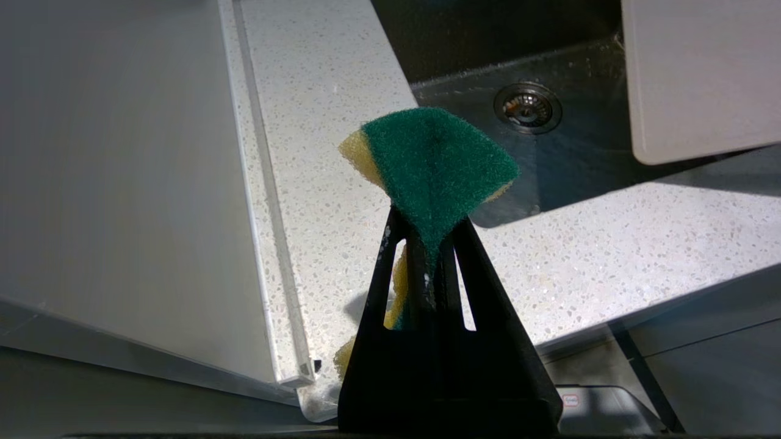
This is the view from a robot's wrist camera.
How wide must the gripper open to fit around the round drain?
About 4.6 in.
